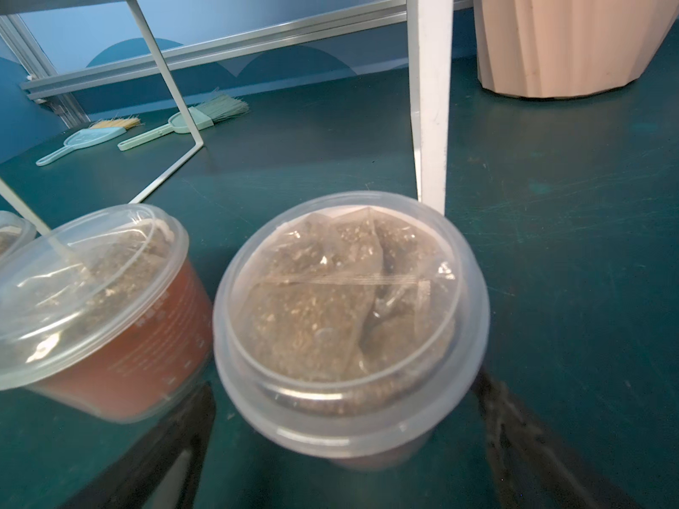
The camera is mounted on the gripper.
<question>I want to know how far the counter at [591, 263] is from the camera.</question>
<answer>15 cm</answer>
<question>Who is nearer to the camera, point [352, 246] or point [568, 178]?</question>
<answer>Point [352, 246]</answer>
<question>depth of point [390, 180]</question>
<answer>23 cm</answer>
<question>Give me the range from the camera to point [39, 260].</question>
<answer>12 cm</answer>
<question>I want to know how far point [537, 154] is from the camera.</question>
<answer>23 cm</answer>
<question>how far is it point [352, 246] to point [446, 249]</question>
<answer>3 cm</answer>
